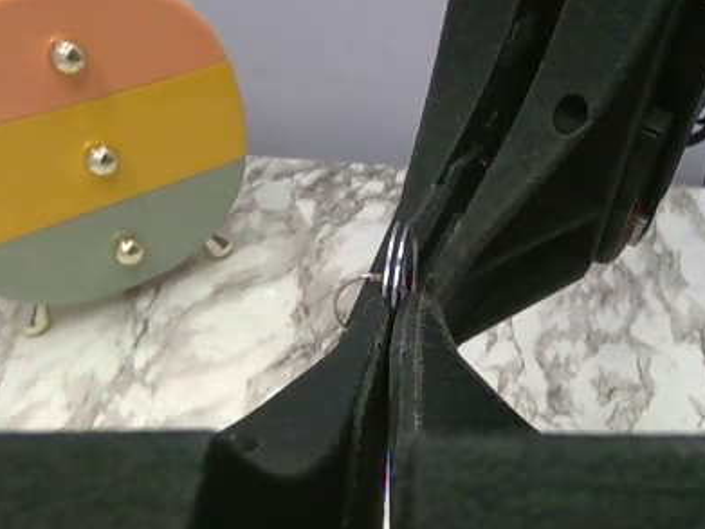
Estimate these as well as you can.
farther target (the spot at pixel (431, 121), the spot at pixel (148, 103))	The spot at pixel (148, 103).
the spot at pixel (8, 83) camera distance	45.5 centimeters.
deeper of the spot at pixel (375, 20) and the spot at pixel (35, 329)	The spot at pixel (375, 20).
the spot at pixel (347, 190) range from camera	70.6 centimeters.
the spot at pixel (4, 528) z-depth	3.3 centimeters.
3D distance between the spot at pixel (4, 528) and the spot at pixel (35, 329)	58.1 centimeters.
